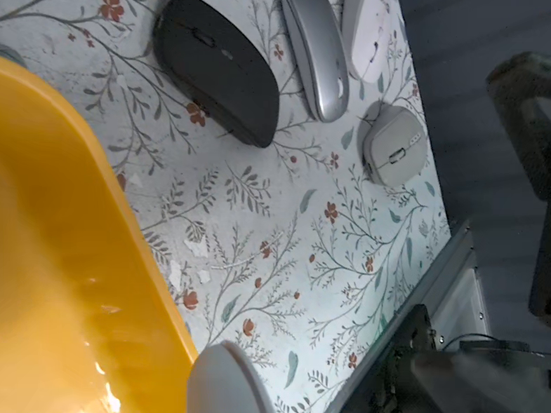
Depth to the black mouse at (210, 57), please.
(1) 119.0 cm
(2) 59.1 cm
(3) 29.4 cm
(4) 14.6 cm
(3) 29.4 cm
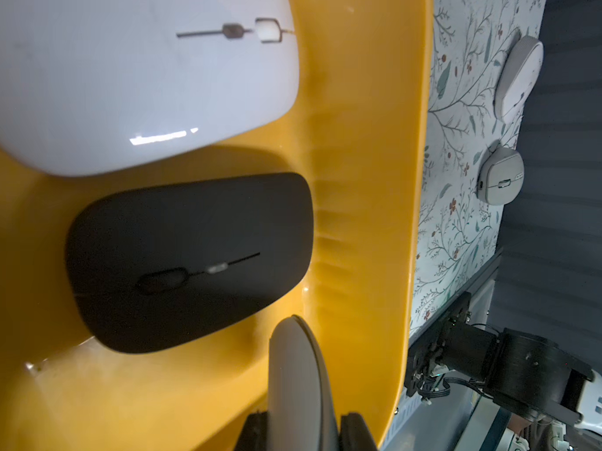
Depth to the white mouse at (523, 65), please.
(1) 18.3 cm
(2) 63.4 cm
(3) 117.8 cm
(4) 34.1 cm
(4) 34.1 cm
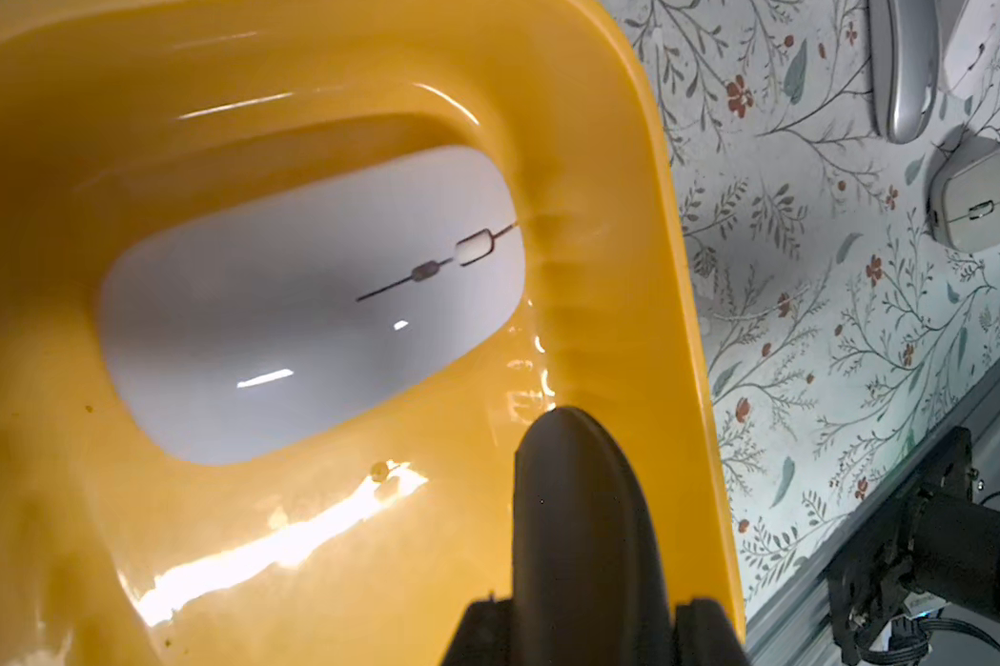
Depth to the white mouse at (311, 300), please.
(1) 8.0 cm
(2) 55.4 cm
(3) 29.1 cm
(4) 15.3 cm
(4) 15.3 cm
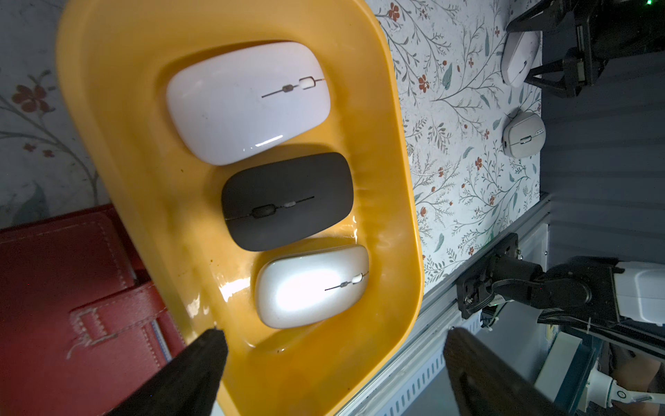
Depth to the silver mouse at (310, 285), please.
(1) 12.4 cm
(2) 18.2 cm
(2) 18.2 cm
